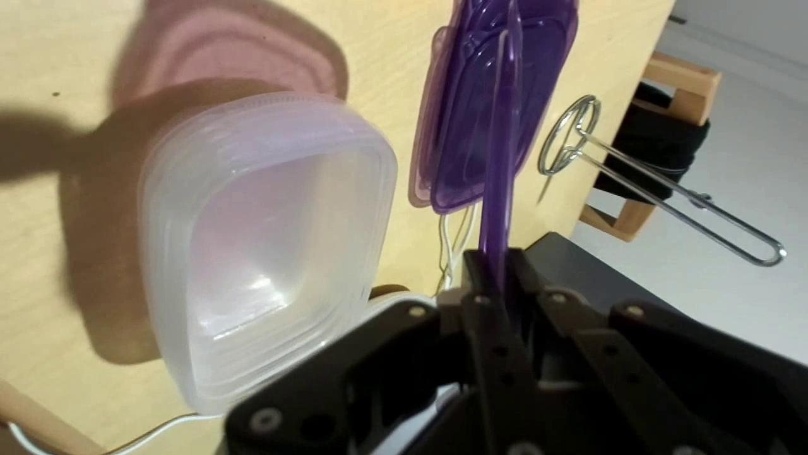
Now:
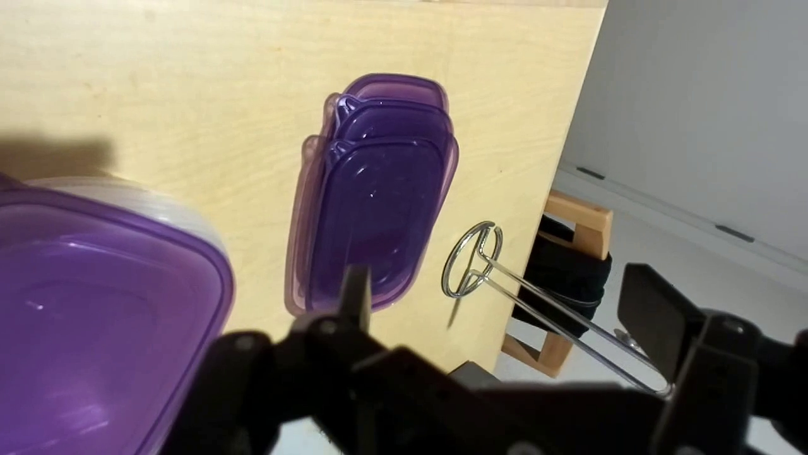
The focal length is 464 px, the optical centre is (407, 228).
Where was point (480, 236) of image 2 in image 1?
[579, 112]
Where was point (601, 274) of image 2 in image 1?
[694, 141]
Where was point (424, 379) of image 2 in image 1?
on the gripper
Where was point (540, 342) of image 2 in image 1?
[618, 210]
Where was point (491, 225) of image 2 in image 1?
[591, 99]
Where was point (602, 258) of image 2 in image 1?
[700, 123]
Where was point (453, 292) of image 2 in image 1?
[547, 169]
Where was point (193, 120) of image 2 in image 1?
[341, 28]
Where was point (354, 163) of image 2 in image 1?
[485, 55]
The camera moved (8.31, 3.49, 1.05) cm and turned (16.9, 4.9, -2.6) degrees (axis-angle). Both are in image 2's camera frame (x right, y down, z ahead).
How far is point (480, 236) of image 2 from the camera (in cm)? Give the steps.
In image 1: (579, 112)
Lens distortion: small
Without the rotation = (579, 112) rotated by (-16.9, -4.9, 2.6) degrees = (533, 259)
Parallax in x = 533 - 480 = 53 px
Pixels from centre = 533 - 407 = 126 px
Depth = (focal length × move right - pixels from centre × move ahead) / parallax = (464 × 8.31 - 126 × 1.05) / 53 = (3855.84 - 132.3) / 53 = 3723.54 / 53 = 70.3 cm
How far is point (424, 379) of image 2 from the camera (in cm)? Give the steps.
In image 1: it moves with the camera, so can't triangulate
Estimated depth ≈ 8.9 cm
